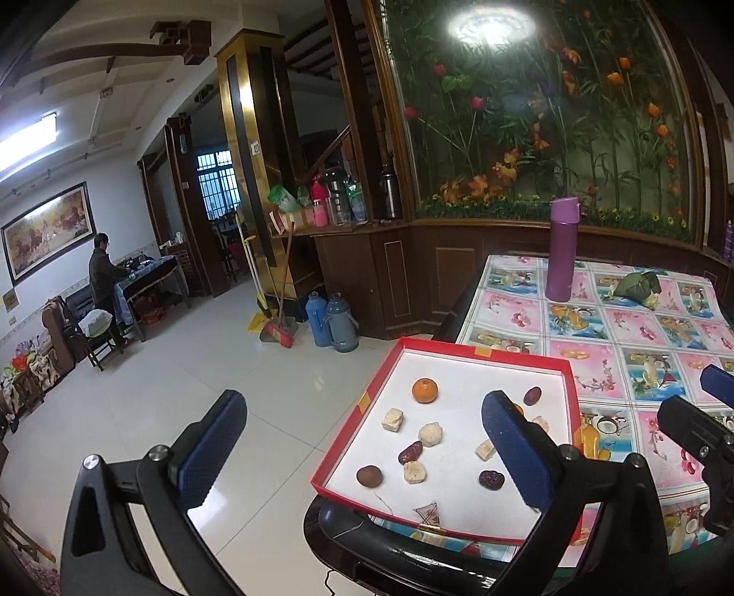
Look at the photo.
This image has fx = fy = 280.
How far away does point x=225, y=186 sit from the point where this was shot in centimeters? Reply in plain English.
I'd say 480.8 centimeters.
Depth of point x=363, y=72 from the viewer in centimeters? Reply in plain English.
About 136.4 centimeters.
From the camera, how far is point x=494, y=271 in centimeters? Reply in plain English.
Roughly 67.9 centimeters from the viewpoint.
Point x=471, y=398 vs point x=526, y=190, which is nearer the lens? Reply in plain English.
Point x=471, y=398 sits closer.
